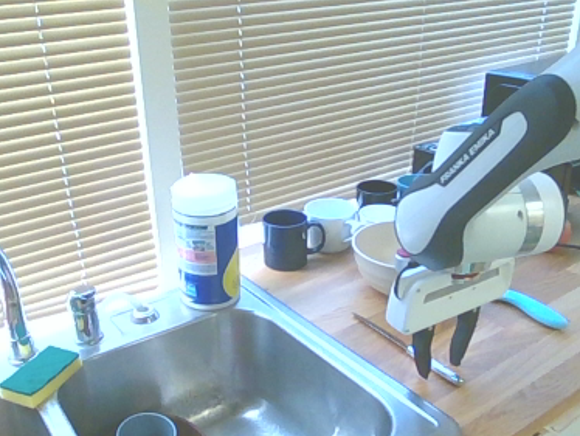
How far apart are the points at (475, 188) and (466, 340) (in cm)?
36.6
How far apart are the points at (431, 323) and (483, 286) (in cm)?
9.2
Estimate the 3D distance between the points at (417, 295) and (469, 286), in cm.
9.4
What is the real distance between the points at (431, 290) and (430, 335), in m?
0.075
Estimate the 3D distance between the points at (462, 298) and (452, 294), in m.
0.025
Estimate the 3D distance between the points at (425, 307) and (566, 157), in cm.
31.3
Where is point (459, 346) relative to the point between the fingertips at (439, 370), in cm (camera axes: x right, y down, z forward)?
2.7, -3.3, -0.3
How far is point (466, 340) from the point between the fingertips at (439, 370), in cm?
5.6
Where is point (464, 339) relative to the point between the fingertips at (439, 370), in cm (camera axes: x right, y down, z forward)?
3.0, -4.6, -1.4
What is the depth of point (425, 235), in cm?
62.3
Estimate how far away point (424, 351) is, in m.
0.813
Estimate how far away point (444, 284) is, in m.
0.773
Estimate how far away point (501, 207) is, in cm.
62.3
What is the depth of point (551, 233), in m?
0.638
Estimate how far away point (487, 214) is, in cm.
61.9
